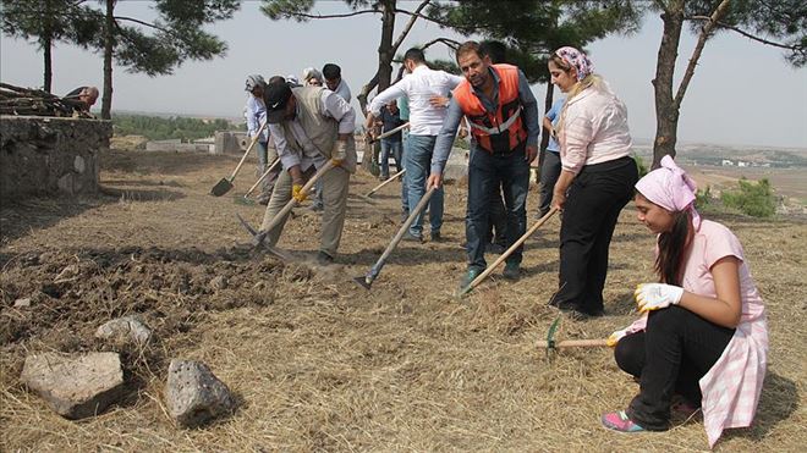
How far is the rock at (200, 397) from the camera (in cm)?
282.8
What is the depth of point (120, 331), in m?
3.26
